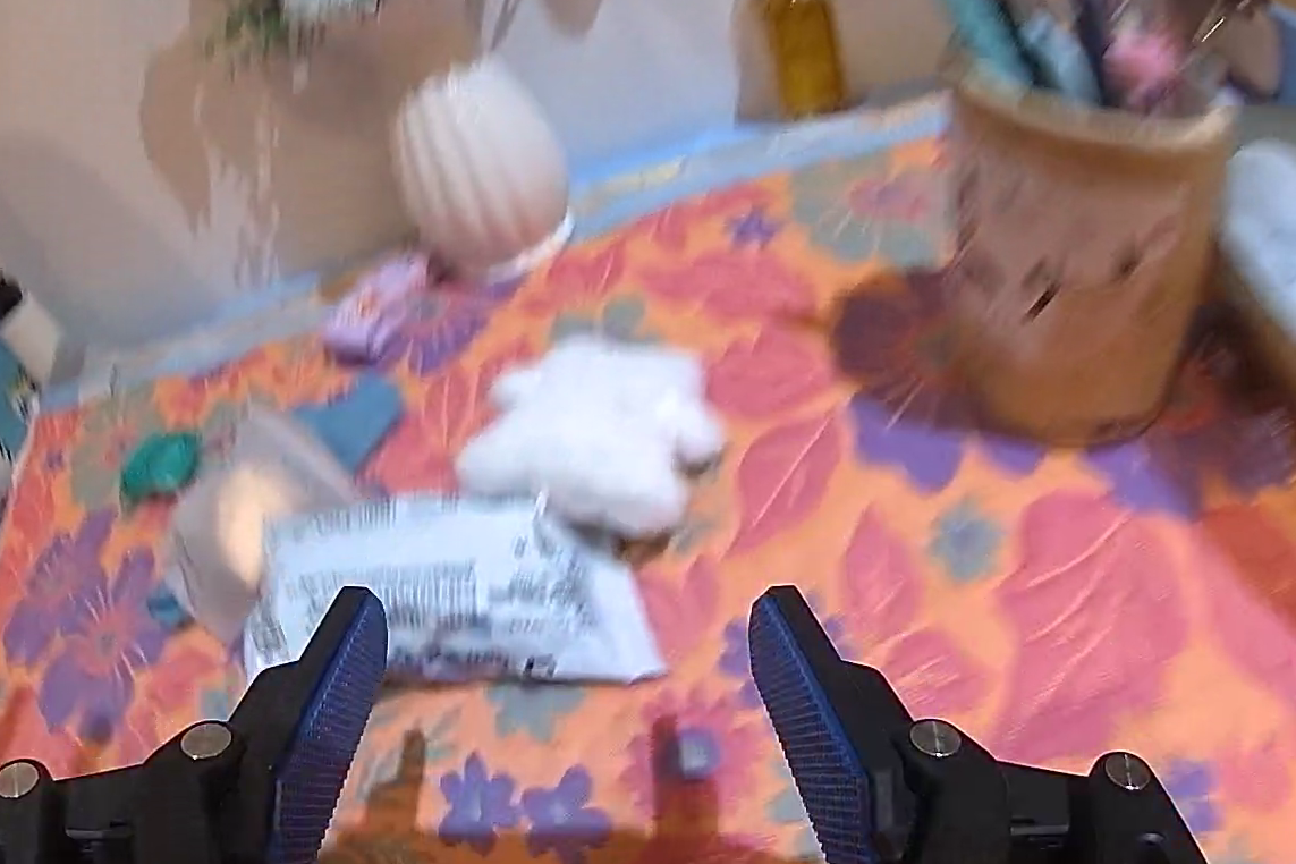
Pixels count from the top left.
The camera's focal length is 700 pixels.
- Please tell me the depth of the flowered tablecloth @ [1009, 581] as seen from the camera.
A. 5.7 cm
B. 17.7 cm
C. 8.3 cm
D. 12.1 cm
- B
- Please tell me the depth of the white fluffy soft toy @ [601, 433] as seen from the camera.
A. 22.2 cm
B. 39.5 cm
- A
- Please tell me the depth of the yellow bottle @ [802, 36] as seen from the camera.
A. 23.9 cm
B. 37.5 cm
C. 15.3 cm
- B
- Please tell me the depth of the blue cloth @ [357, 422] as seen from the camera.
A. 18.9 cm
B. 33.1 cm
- B
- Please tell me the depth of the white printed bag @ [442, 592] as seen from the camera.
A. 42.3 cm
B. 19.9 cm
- B
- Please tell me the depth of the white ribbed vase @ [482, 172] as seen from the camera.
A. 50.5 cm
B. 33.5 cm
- B
